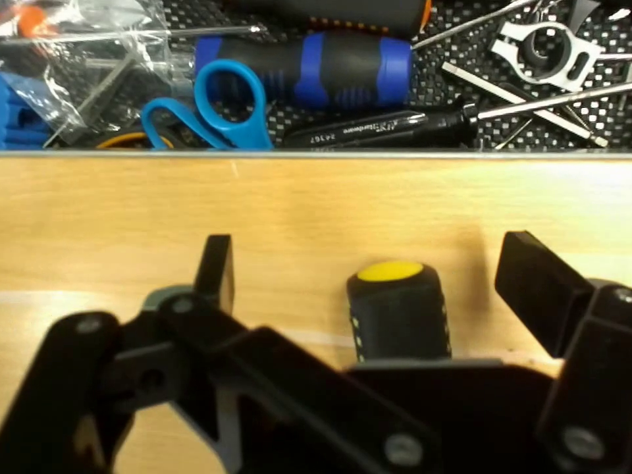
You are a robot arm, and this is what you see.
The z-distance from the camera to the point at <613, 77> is 323 mm.
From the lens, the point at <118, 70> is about 330 mm away.
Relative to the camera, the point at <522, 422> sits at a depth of 78 mm.
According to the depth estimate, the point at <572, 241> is 177 mm from the camera.
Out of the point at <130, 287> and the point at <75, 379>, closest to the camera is the point at <75, 379>.
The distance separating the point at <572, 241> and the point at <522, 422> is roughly 119 mm.
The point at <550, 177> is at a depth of 175 mm.
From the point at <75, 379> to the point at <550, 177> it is 162 mm.
